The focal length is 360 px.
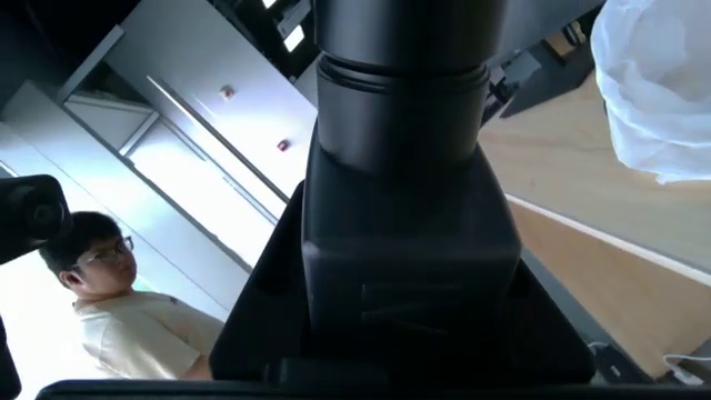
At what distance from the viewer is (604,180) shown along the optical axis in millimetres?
438

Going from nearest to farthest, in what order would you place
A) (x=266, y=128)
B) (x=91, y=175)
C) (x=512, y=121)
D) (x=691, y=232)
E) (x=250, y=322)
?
(x=250, y=322), (x=691, y=232), (x=512, y=121), (x=91, y=175), (x=266, y=128)

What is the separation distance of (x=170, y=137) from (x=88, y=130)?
0.535 m

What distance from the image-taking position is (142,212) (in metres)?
2.066

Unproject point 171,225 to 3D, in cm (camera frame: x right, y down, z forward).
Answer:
(-102.3, 12.3, 208.3)

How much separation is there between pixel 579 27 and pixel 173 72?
234.9cm

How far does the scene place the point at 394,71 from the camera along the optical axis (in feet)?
0.200

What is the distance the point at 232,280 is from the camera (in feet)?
6.939

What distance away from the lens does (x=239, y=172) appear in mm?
2525

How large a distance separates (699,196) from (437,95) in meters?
0.397

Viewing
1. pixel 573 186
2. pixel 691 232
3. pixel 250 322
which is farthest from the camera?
pixel 573 186

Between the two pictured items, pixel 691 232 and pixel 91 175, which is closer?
pixel 691 232

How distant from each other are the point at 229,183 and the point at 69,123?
0.941 metres

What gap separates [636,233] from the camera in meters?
0.346

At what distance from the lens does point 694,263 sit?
282mm

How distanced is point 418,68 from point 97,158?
7.980 feet

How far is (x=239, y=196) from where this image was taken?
8.371 ft

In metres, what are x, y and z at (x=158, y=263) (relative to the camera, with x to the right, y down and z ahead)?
(-1.100, 0.346, 2.085)

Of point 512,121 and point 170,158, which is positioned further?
point 170,158

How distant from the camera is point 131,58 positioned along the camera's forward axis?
239.4 cm

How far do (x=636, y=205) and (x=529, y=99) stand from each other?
1.847ft

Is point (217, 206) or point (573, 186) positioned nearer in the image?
point (573, 186)

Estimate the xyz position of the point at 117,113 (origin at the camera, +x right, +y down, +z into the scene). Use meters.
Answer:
(-1.434, -0.554, 2.229)
